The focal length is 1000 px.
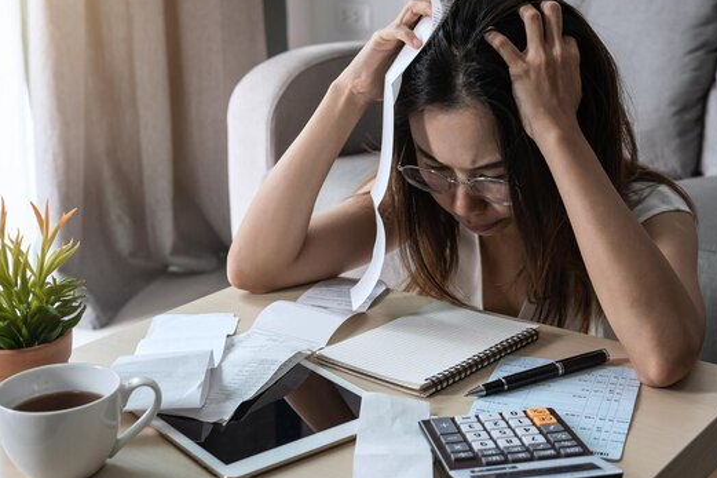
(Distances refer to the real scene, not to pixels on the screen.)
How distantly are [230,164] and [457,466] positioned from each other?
152 cm

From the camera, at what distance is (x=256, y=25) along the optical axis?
2.84 metres

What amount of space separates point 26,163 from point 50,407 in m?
1.81

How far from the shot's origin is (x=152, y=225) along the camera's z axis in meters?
2.73

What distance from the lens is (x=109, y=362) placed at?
1.02m

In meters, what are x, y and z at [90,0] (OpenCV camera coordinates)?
(-0.67, -0.60, 2.52)

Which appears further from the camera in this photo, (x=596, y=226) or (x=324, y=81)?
(x=324, y=81)

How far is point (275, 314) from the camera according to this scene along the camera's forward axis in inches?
44.0

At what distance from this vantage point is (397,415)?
2.85 ft

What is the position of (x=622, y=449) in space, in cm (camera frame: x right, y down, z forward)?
(21, 17, 81)

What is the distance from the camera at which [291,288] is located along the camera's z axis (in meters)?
1.23

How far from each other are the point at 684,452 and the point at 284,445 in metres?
0.33

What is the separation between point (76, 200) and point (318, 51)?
73 centimetres

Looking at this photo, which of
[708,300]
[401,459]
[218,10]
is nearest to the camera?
[401,459]

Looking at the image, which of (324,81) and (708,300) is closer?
(708,300)

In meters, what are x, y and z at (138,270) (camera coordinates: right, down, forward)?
(-0.59, 0.08, 2.71)

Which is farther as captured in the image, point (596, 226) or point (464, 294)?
point (464, 294)

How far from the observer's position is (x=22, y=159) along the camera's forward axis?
2470mm

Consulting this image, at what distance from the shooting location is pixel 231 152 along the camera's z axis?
218 centimetres

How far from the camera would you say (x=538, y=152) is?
1.10 m

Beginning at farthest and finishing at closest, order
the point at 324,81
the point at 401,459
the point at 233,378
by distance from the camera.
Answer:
1. the point at 324,81
2. the point at 233,378
3. the point at 401,459

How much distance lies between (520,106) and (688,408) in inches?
13.9

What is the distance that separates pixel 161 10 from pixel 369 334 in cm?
177
